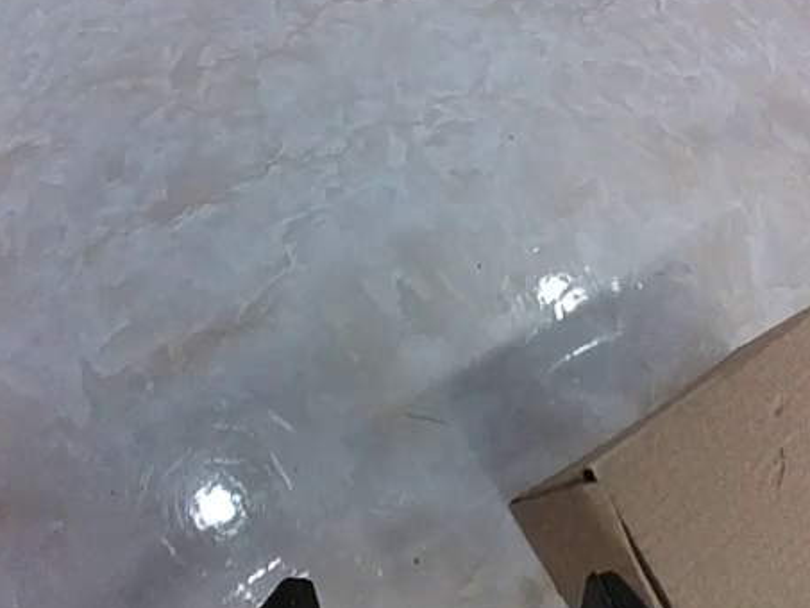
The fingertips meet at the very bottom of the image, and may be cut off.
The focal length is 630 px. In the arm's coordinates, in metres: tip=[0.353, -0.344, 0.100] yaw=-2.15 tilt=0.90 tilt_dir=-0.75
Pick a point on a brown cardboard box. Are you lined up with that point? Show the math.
Brown cardboard box: pixel (775, 514)
Spot straight below the gripper: (388, 585)
Offset right in the image: about 0.091 m
Offset up in the image: about 0.012 m
Image right, in the arm's axes = (cos(yaw), sin(yaw)) = (cos(-2.15), sin(-2.15)) = (-0.547, -0.837)
Image up, in the arm's axes = (-sin(yaw), cos(yaw)) = (0.837, -0.547)
Move = offset right * image right + offset up * image up = 0.091 * (-0.547, -0.837) + 0.012 * (0.837, -0.547) = (-0.040, -0.083) m
Target = tip + move = (0.353, -0.344) + (-0.040, -0.083) = (0.313, -0.427) m
Distance to move = sqrt((-0.040)^2 + (-0.083)^2) = 0.092 m
Lined up (within 0.02 m)? 0.092 >= 0.02, so no
